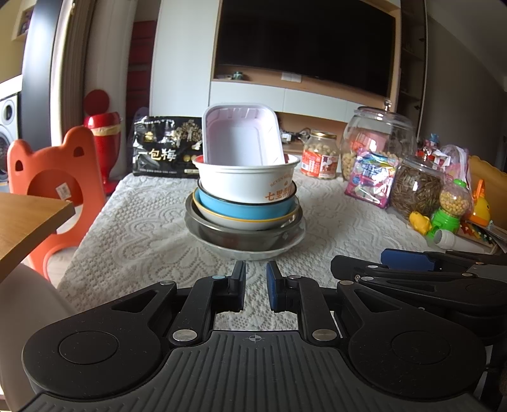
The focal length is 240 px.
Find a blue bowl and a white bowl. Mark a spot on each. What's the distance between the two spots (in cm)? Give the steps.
Blue bowl: pixel (233, 209), depth: about 28.5 cm
White bowl: pixel (234, 183), depth: about 27.7 cm
Offset across the image: about 3.0 cm
Depth offset = 28.5 - 27.7 = 0.8 cm
Straight-line distance = sqrt(offset across the image^2 + depth offset^2) = sqrt(3.0^2 + 0.8^2) = 3.1 cm
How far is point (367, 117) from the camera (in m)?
0.649
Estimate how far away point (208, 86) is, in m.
1.564
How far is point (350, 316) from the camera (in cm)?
7.4
